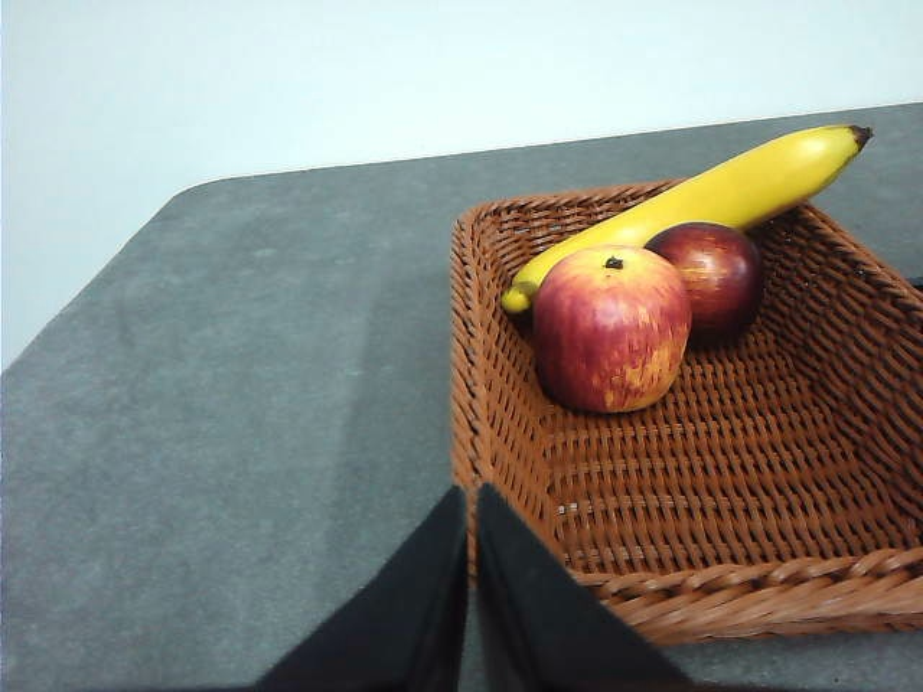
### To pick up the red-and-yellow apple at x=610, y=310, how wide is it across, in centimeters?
6.5 centimeters

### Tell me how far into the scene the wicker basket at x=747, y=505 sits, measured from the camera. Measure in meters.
0.255 meters

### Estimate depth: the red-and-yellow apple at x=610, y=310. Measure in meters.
0.266 meters

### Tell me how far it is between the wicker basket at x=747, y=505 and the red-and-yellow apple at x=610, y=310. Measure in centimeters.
9.2 centimeters

